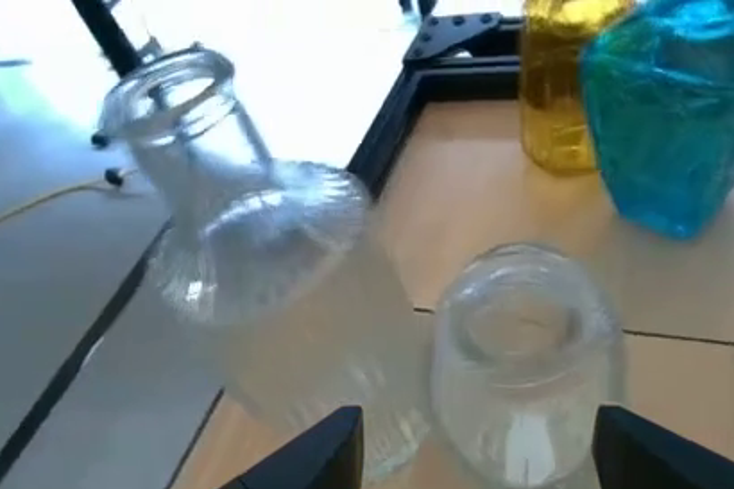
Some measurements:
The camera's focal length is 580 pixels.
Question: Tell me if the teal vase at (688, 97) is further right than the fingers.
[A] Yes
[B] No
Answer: A

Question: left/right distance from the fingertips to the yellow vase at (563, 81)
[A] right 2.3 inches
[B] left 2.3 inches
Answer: A

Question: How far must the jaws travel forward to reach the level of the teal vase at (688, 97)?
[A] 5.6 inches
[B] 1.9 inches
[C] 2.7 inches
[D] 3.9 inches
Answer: A

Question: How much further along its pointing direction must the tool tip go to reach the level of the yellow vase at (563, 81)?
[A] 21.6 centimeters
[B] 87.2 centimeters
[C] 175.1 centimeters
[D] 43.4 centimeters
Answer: A

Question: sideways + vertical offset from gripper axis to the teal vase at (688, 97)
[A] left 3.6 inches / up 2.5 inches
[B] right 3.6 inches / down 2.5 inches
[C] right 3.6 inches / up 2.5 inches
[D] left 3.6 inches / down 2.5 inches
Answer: C

